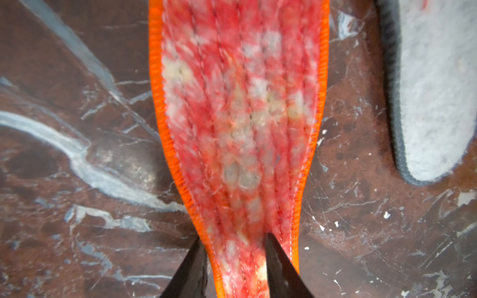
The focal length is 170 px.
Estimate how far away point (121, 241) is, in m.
0.087
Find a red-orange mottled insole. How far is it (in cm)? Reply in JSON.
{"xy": [239, 56], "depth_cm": 6.6}
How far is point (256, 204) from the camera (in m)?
0.085
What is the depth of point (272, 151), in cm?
7.9
